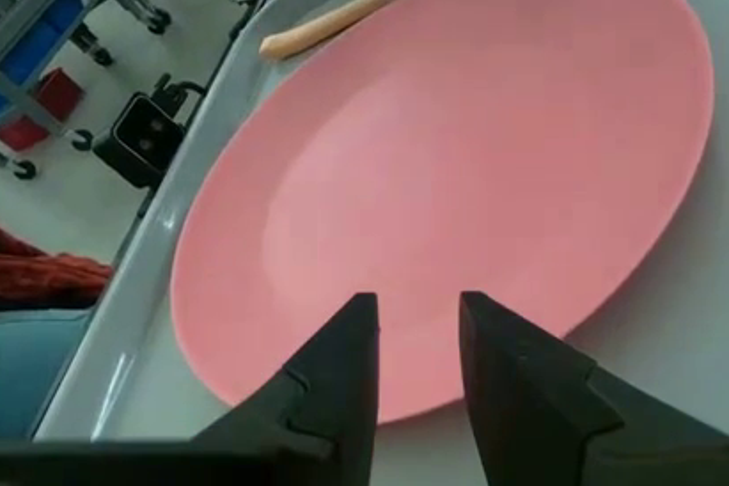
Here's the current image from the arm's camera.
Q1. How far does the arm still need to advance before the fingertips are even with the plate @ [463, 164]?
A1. roughly 5.5in

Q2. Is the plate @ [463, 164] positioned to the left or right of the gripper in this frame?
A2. right

